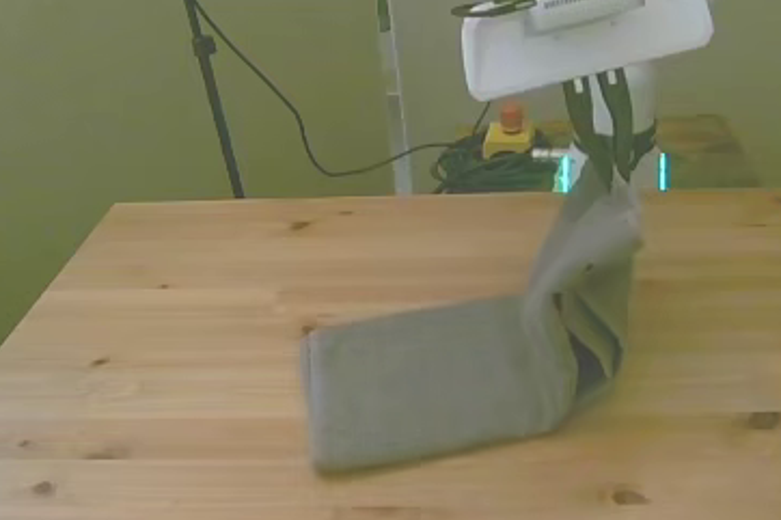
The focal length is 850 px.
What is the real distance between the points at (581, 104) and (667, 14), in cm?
9.6
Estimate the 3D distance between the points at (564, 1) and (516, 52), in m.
0.053
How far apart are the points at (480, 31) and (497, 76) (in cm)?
3.7
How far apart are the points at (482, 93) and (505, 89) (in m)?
0.019
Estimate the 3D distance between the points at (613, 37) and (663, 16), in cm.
4.2
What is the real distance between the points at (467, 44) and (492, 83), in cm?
3.6
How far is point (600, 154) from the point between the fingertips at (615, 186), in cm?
3.4
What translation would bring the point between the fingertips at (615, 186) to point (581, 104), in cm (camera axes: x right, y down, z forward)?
-3.2, -6.4, -2.8
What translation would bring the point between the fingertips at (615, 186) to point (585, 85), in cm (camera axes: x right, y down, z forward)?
-2.9, -7.9, -3.2
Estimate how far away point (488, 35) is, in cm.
66.6
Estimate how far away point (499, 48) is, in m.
0.669
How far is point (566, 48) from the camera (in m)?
0.670
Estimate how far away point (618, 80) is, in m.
0.684
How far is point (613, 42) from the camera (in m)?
0.669
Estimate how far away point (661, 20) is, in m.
0.666
